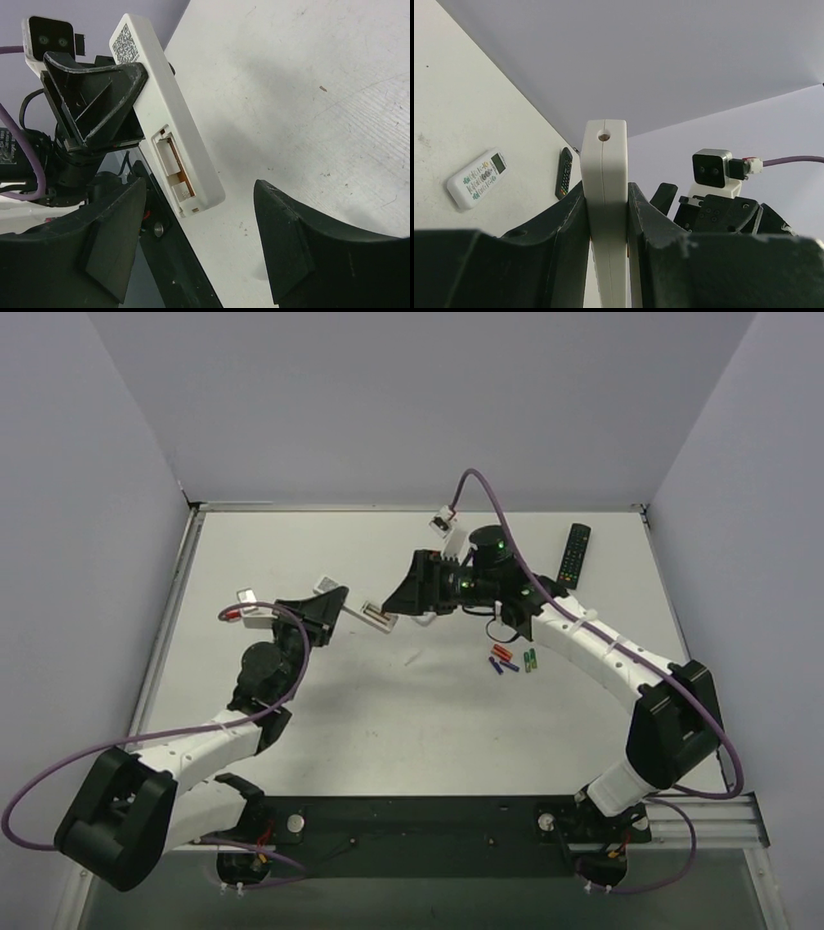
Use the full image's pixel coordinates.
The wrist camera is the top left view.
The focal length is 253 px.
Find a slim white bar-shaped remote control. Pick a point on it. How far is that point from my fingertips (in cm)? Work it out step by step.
Where the fingertips would meet: at (198, 185), depth ≈ 14.9 cm
Slim white bar-shaped remote control: at (168, 122), depth ≈ 16.4 cm
Ahead = object depth - fingertip depth = 16.4 - 14.9 = 1.5 cm
Right of the fingertips ≈ -2.0 cm
Down from the fingertips ≈ -3.9 cm
Distance = sqrt(ahead^2 + right^2 + down^2) = sqrt(1.5^2 + (-2.0)^2 + (-3.9)^2) = 4.6 cm
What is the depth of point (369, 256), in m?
0.048
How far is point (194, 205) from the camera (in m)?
0.164
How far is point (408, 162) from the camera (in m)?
0.260
